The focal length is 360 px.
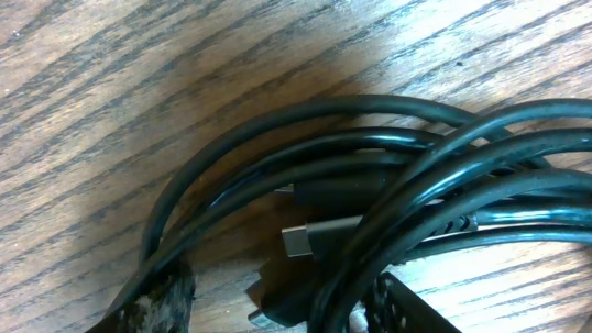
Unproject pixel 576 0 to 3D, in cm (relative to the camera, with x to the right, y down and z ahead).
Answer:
(6.0, -3.6, 7.7)

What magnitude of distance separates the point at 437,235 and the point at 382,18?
2.05 inches

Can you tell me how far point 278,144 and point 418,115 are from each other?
0.108 feet

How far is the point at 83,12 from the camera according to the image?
0.077 m

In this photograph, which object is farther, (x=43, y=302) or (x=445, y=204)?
(x=43, y=302)

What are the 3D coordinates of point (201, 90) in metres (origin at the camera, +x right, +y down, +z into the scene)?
(-0.022, -0.018, 0.082)

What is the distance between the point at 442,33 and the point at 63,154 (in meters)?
0.095

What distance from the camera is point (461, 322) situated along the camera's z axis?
101 millimetres

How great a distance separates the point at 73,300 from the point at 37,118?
0.052 metres

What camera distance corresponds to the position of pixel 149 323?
2.60 inches

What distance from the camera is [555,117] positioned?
0.263ft

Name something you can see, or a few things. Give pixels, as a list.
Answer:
- cables (427, 147)

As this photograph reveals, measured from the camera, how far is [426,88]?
83 millimetres

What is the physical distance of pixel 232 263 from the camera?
96mm

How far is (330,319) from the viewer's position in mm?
84

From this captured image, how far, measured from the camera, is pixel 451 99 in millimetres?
83

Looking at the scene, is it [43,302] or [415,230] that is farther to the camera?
[43,302]
